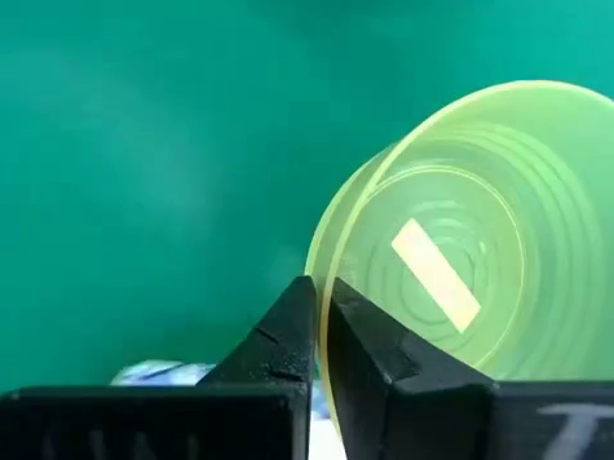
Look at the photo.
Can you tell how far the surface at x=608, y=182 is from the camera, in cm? 13.4 centimeters.
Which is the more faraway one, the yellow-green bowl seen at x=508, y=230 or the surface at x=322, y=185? The surface at x=322, y=185.
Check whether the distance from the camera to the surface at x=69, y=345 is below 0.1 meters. No.
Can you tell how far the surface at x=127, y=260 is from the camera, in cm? 20.5 centimeters.
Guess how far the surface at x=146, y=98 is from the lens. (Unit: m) 0.196 meters.
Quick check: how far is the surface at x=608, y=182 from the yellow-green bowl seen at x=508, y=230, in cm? 3.4 centimeters.
